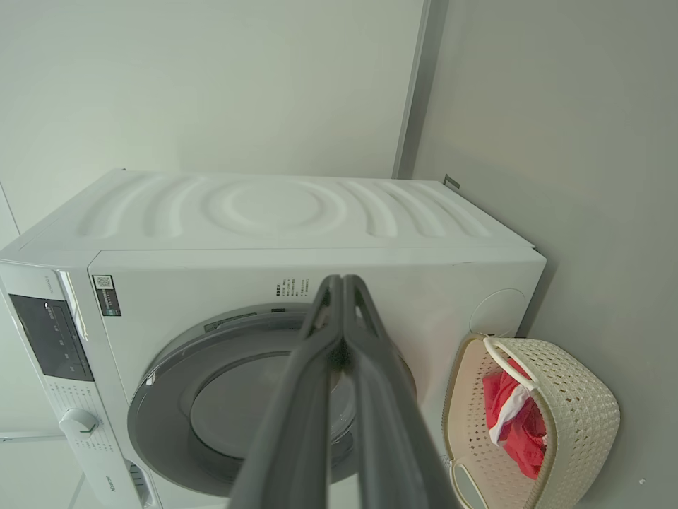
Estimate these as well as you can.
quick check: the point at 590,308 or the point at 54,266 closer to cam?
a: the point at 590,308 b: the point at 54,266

b: the point at 54,266

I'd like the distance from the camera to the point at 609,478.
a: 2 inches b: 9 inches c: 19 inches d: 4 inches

c: 19 inches

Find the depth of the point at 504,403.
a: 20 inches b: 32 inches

a: 20 inches

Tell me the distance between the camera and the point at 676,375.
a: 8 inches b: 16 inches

b: 16 inches

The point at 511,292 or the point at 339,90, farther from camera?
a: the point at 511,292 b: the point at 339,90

b: the point at 339,90

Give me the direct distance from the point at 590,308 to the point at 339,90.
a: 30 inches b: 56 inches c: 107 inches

a: 30 inches

